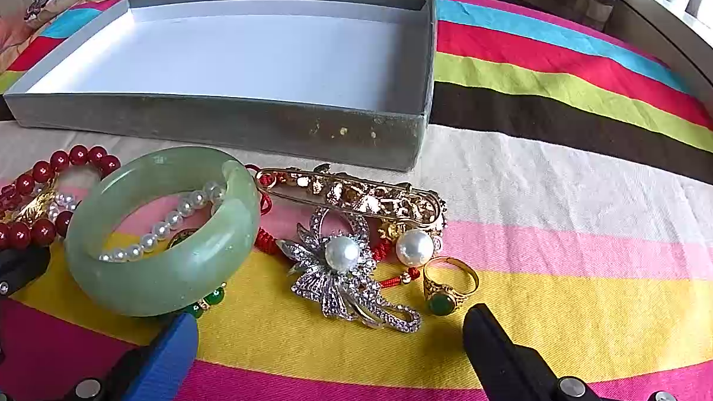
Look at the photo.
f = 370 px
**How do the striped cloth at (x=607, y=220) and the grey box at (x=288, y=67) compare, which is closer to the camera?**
The striped cloth

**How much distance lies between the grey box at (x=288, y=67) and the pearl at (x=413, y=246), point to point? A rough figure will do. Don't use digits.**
Fifteen centimetres

